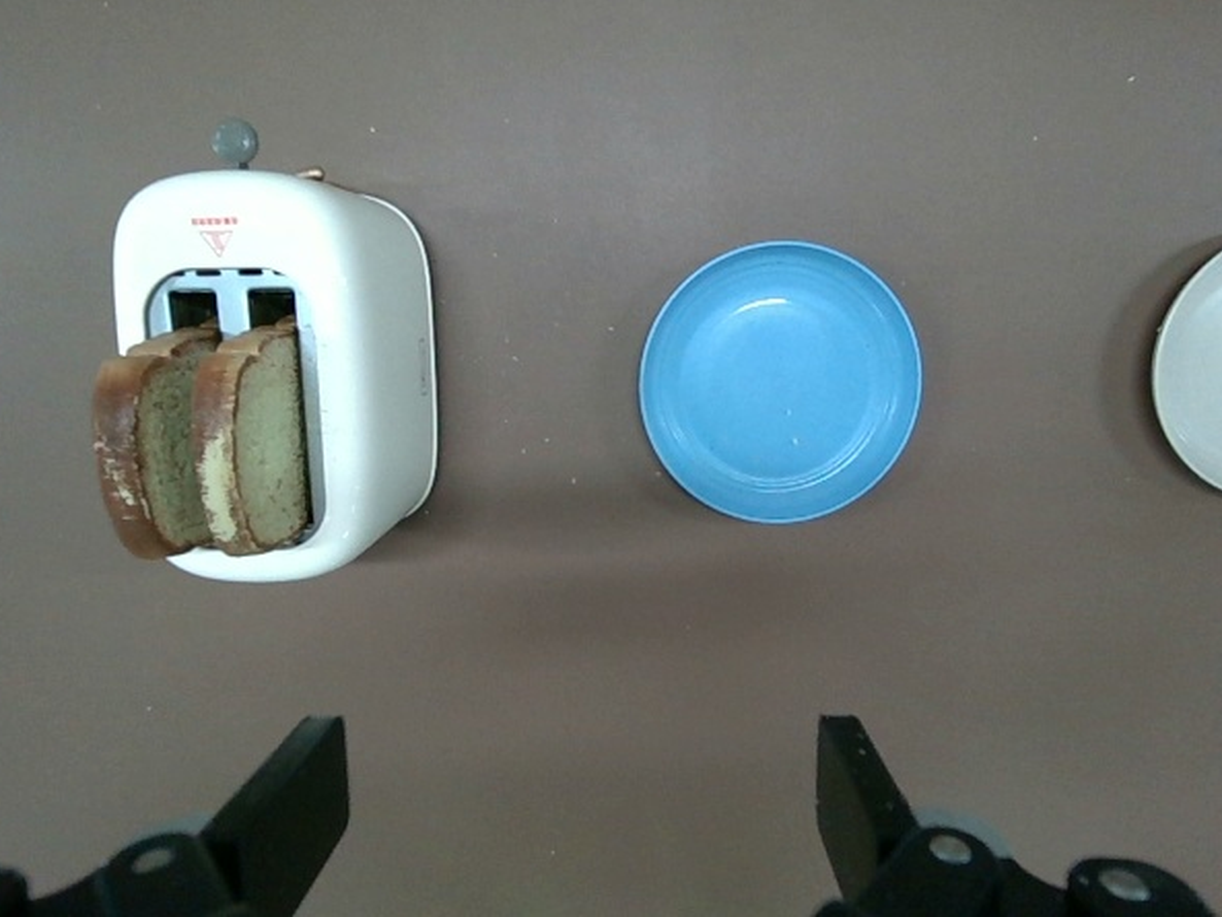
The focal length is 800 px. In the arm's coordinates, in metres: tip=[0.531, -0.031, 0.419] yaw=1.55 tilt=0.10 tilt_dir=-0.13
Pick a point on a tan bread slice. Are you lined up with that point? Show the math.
Tan bread slice: pixel (145, 386)
Spot straight below the gripper: (627, 405)
Offset right in the picture ≈ -0.214 m
Offset up in the picture ≈ 0.048 m
Picture right, in the arm's axes = (cos(yaw), sin(yaw)) = (cos(1.55), sin(1.55)) = (0.021, 1.000)
Picture up, in the arm's axes = (-sin(yaw), cos(yaw)) = (-1.000, 0.021)
Move = offset right × picture right + offset up × picture up = -0.214 × (0.021, 1.000) + 0.048 × (-1.000, 0.021) = (-0.052, -0.213) m
Goal = tip + move = (0.531, -0.031) + (-0.052, -0.213) = (0.479, -0.244) m
Distance to move = √((-0.052)² + (-0.213)²) = 0.219 m
Lined up (within 0.02 m)? 0.219 ≥ 0.02, so no
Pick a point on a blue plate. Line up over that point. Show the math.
Blue plate: pixel (782, 359)
Spot straight below the gripper: (627, 405)
Offset right in the picture ≈ 0.111 m
Offset up in the picture ≈ 0.032 m
Picture right, in the arm's axes = (cos(yaw), sin(yaw)) = (cos(1.55), sin(1.55)) = (0.021, 1.000)
Picture up, in the arm's axes = (-sin(yaw), cos(yaw)) = (-1.000, 0.021)
Move = offset right × picture right + offset up × picture up = 0.111 × (0.021, 1.000) + 0.032 × (-1.000, 0.021) = (-0.030, 0.112) m
Goal = tip + move = (0.531, -0.031) + (-0.030, 0.112) = (0.501, 0.081) m
Distance to move = √((-0.030)² + 0.112²) = 0.116 m
Lined up before the move (within 0.02 m)? 0.116 ≥ 0.02, so no
